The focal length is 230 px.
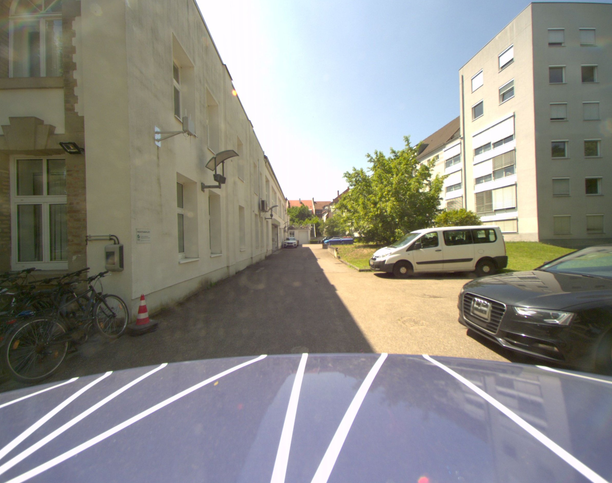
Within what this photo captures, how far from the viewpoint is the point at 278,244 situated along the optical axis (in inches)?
1222

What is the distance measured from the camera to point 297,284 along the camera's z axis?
29.0ft

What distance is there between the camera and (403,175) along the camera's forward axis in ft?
62.3

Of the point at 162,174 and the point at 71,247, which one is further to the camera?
the point at 162,174

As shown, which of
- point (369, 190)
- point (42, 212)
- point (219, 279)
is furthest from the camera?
point (369, 190)

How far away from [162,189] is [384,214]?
1516 centimetres

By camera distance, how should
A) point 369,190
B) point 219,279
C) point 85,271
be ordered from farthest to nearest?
point 369,190
point 219,279
point 85,271

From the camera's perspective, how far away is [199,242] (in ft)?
23.4

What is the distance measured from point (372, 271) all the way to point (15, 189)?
9990 millimetres

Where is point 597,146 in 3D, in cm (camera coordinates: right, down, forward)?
(2398, -783, 1923)

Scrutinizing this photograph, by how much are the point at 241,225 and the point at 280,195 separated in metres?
22.7

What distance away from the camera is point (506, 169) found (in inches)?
860

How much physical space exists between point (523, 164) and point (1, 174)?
96.4ft

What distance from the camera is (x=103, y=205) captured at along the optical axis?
163 inches

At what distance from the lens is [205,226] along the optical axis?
7.49m

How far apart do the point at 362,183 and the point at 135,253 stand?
57.3 ft

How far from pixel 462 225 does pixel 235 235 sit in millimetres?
20737

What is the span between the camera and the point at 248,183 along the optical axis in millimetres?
13655

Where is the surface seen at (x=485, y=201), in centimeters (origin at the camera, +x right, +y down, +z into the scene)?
(1817, -410, 2383)

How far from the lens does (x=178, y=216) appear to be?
6691 mm

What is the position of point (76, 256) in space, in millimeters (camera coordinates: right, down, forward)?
(-4162, 262, 4236)

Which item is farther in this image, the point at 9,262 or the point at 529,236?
the point at 529,236

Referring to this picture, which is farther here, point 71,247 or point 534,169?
point 534,169
